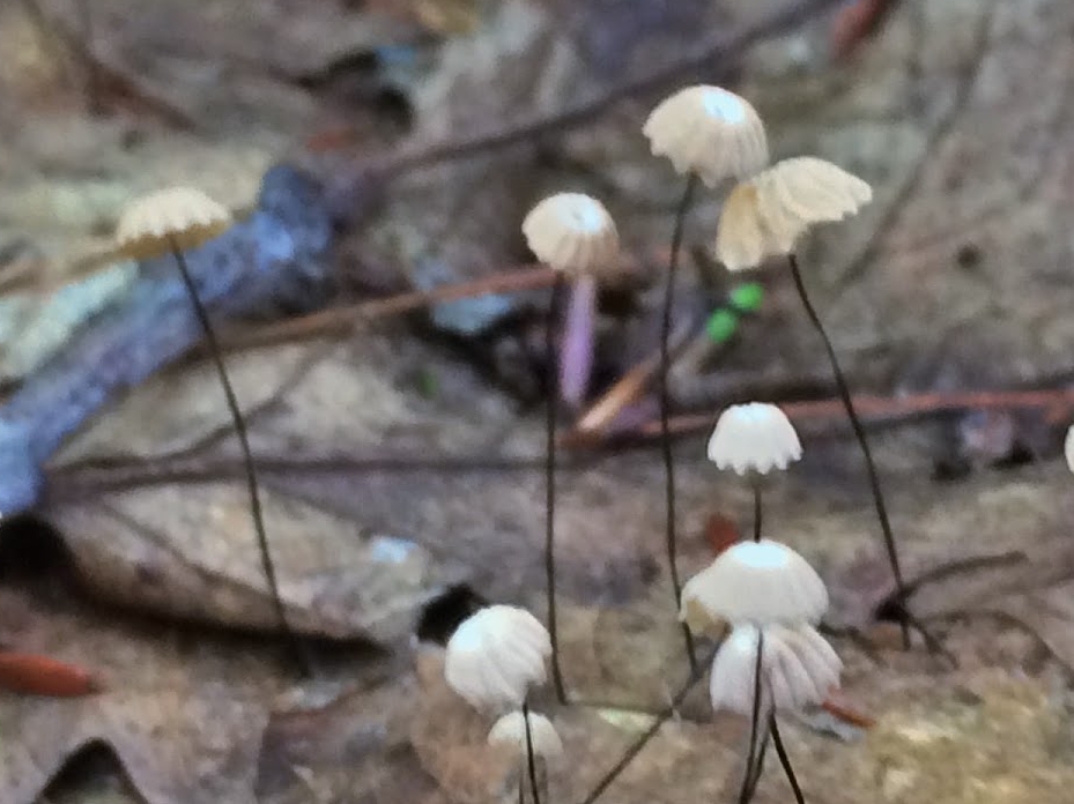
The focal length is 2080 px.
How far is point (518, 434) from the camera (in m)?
0.21
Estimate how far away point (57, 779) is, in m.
0.18
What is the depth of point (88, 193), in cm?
23.2
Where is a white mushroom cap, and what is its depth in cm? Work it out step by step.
Pixel: (784, 208)
Endpoints: (716, 244), (854, 173)
Span in the image = sqrt((854 - 716)**2 + (244 - 173)**2) = 155 px
Real span ~ 1.3 cm
Distance from the camera = focal length * real span / span in the image = 2080 * 1.3 / 155 = 17.4 cm
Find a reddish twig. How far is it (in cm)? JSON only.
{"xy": [31, 672], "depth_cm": 18.2}
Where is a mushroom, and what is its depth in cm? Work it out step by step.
Pixel: (703, 157)
Endpoints: (690, 664), (708, 87)
Span in the image = sqrt((708 - 690)**2 + (664 - 87)**2) = 577 px
Real span ~ 4.6 cm
Distance from the camera = focal length * real span / span in the image = 2080 * 4.6 / 577 = 16.6 cm
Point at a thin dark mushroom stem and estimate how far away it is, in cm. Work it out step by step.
Pixel: (666, 407)
Endpoints: (690, 173), (690, 669)
Span in the image = 669 - 173 = 496 px
Real span ~ 4.4 cm
Distance from the camera = focal length * real span / span in the image = 2080 * 4.4 / 496 = 18.5 cm
